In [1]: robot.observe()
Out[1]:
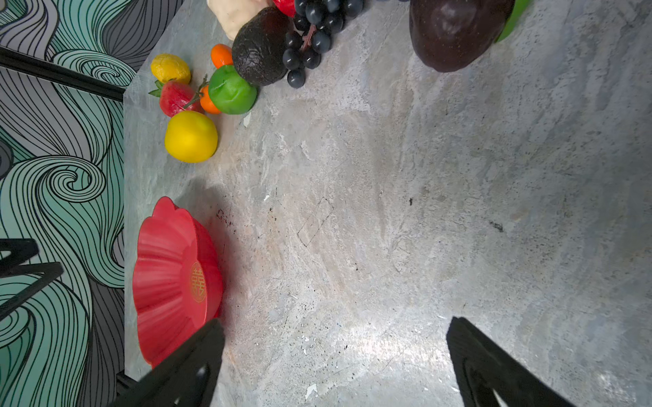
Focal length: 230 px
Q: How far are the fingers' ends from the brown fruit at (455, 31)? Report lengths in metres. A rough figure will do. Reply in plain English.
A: approx 0.16 m
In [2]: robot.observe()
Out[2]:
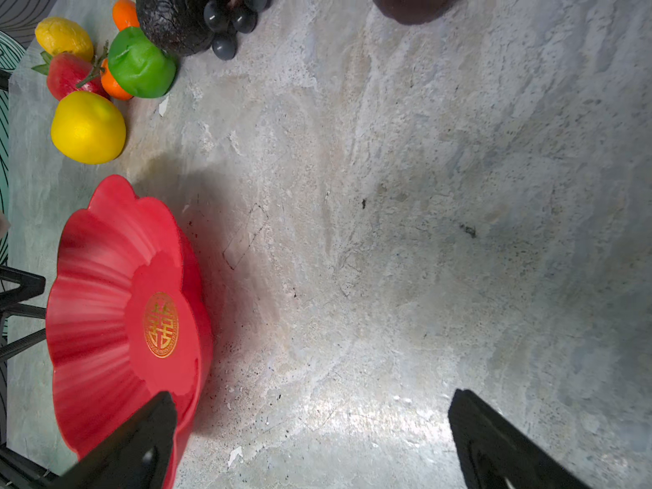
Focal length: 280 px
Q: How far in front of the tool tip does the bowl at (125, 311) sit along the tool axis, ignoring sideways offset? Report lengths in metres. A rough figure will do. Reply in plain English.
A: Approx. 0.16 m.
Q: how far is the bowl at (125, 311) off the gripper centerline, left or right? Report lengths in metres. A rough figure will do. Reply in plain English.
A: Close to 0.18 m left.
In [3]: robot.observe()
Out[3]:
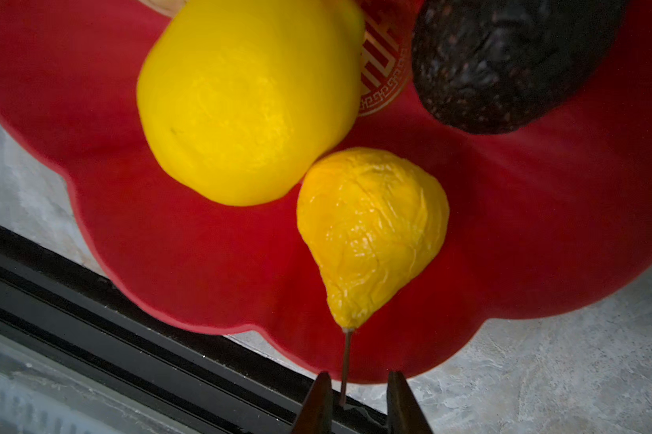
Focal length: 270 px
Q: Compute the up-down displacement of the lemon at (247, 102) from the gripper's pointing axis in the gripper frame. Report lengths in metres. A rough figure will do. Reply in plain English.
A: Nudge it 0.08 m up.
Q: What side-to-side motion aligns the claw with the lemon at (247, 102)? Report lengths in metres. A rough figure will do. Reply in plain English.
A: Close to 0.03 m left.
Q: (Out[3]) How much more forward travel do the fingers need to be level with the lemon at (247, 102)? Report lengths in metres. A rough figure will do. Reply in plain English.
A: About 0.02 m, forward only.
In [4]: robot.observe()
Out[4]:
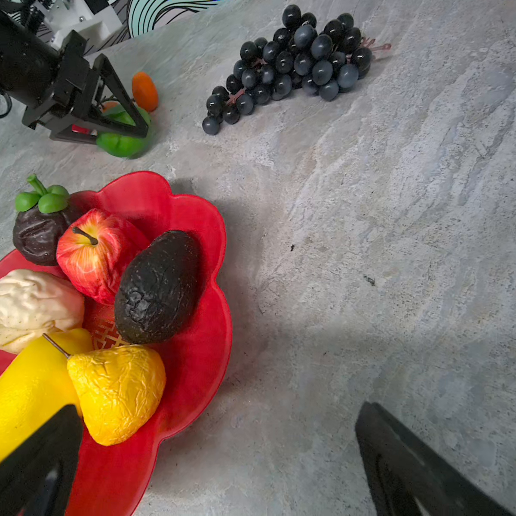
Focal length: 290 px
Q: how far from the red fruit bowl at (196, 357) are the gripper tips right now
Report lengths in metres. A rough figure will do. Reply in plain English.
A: Around 0.11 m to the red fruit bowl at (196, 357).
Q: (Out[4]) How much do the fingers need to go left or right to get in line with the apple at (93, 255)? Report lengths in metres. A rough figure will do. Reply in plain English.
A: For the apple at (93, 255): 0.09 m left.
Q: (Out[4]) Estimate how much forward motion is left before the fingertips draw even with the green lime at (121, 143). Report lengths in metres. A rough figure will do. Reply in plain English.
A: Close to 0.30 m.
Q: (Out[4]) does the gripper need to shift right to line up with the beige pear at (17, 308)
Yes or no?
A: no
